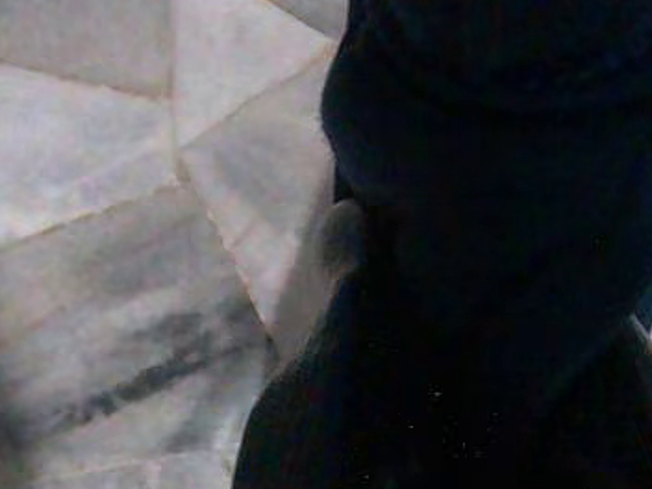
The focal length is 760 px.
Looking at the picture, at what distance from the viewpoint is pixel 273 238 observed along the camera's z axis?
2.279ft

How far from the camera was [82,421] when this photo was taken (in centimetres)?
65.5

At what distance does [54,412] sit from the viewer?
2.148 feet

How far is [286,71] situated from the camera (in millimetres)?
714

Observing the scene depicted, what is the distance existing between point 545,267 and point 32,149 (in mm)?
683

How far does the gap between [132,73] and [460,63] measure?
26.75 inches

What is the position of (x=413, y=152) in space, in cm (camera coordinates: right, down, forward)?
(0.8, -0.8, 6.3)

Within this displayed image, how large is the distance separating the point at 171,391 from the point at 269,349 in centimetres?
9.0

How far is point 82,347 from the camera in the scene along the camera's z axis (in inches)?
26.15

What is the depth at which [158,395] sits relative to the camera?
26.17 inches

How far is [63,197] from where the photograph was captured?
679 millimetres

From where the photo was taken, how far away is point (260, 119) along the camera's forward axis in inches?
27.79

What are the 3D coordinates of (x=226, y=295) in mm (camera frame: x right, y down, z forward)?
(-86, 45, 683)

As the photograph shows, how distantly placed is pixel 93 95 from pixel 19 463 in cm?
31.8

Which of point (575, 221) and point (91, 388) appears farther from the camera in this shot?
point (91, 388)

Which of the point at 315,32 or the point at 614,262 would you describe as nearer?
the point at 614,262

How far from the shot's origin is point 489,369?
6.4 centimetres

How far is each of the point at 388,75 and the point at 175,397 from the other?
2.078 ft

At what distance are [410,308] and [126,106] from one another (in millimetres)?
665

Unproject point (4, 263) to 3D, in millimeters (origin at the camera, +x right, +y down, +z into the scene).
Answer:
(-270, 16, 668)

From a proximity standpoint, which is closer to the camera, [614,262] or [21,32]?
[614,262]
